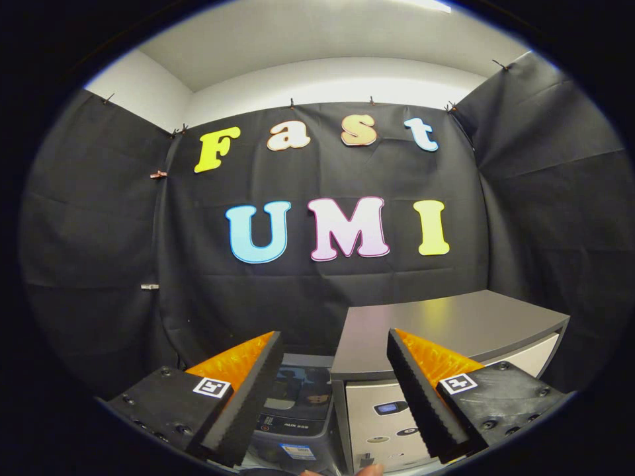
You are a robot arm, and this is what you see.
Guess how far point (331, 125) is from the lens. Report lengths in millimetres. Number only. 1052
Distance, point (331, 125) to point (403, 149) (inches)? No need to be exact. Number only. 17
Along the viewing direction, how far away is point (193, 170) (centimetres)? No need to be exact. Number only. 105
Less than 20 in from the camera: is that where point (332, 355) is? no
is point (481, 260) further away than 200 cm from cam no
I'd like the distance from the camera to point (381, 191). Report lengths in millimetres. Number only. 986
